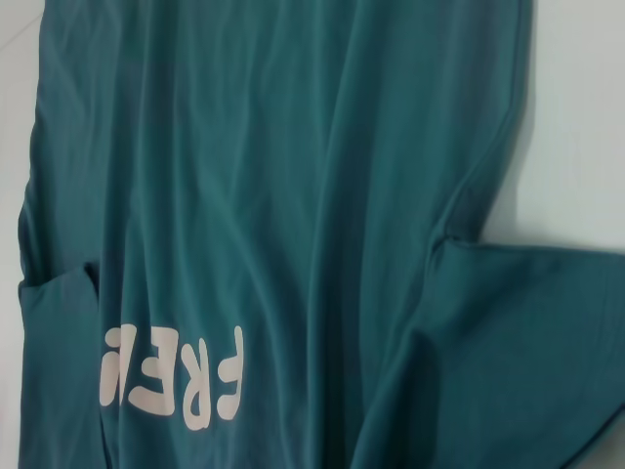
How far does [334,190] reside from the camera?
10.88 inches

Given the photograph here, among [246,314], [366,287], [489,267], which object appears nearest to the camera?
[489,267]

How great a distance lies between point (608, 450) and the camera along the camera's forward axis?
190 millimetres

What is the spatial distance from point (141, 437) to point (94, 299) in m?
0.123

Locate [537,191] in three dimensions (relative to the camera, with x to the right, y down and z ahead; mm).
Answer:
(80, -17, 218)

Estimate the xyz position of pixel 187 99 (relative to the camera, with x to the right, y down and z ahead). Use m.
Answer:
(-0.086, -0.091, 0.390)

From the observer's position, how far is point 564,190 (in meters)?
0.211

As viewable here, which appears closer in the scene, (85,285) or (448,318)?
(448,318)

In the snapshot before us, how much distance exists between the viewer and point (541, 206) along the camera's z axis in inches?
8.51

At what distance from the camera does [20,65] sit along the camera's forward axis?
66.9 centimetres

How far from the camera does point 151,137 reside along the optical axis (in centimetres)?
40.5

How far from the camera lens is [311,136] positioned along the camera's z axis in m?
0.302

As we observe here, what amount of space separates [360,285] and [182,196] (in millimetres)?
161

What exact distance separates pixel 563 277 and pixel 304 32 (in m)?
0.190

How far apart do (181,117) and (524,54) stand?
23.6 cm

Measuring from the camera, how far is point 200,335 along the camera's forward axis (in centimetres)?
34.3

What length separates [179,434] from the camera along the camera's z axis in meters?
0.347

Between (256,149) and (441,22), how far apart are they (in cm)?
12.4

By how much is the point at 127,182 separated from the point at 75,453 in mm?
195

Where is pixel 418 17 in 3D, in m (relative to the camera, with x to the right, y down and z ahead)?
(0.044, -0.098, 0.263)

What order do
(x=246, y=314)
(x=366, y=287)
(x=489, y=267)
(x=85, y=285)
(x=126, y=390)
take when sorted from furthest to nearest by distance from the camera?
(x=85, y=285), (x=126, y=390), (x=246, y=314), (x=366, y=287), (x=489, y=267)

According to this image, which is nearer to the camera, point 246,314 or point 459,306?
point 459,306

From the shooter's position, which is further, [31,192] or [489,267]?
[31,192]
